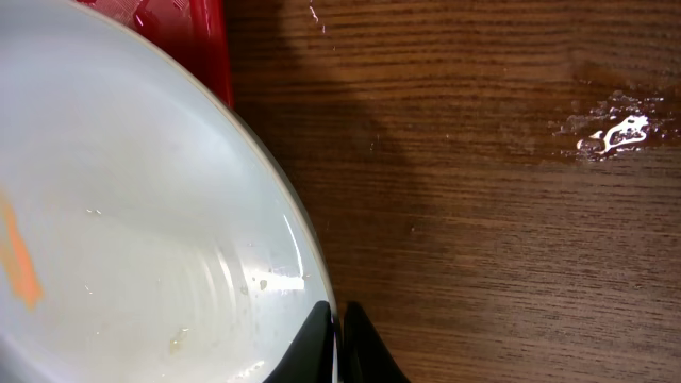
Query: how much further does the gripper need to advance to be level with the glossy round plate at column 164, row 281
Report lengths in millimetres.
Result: Looking down the gripper's axis, the fingertips are behind the glossy round plate by 22 mm.
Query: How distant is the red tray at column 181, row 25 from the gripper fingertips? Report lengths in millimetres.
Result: Straight-line range from the fingertips to the red tray: 98 mm.
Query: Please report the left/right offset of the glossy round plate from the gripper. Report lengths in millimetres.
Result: The lateral shift required before the jaws line up with the glossy round plate is 60 mm to the left.
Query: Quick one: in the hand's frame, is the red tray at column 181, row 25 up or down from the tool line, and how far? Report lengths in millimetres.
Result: The up/down move of the end effector in its own frame that lines it up with the red tray at column 181, row 25 is 74 mm up.
